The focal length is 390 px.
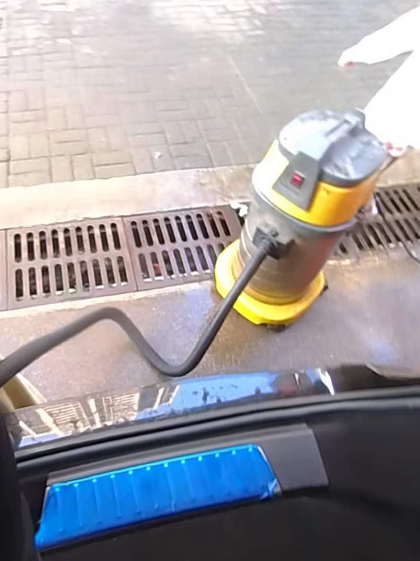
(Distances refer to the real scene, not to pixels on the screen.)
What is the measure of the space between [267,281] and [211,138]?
1.002m

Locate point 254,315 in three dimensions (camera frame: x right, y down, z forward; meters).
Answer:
(0.156, 0.134, 1.447)

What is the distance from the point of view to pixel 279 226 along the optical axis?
115.5 cm

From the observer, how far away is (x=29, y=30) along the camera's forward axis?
2320mm

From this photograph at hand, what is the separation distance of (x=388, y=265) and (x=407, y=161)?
628 millimetres

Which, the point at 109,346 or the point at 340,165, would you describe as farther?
the point at 109,346

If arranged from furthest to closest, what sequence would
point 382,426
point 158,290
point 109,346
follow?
point 158,290, point 109,346, point 382,426

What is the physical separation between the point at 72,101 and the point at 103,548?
81.78 inches

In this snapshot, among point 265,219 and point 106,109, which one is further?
point 106,109

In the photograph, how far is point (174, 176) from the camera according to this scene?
1.797 meters

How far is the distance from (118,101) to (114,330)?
1353 mm

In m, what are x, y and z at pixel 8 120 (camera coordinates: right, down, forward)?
(-0.990, -0.775, 1.843)

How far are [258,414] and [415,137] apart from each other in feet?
3.301

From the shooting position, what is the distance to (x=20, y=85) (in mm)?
2004

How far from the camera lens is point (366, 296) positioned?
164.8cm

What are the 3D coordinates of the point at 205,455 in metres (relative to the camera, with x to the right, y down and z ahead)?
(-0.008, 0.252, 0.551)

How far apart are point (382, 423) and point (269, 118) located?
1815mm

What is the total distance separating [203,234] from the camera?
1.713 metres

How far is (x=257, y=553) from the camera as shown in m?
0.505

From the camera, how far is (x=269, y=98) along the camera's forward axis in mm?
2322

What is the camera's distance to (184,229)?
1.728 metres

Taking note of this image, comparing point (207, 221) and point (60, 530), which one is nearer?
point (60, 530)

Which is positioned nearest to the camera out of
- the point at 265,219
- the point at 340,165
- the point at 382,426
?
the point at 382,426
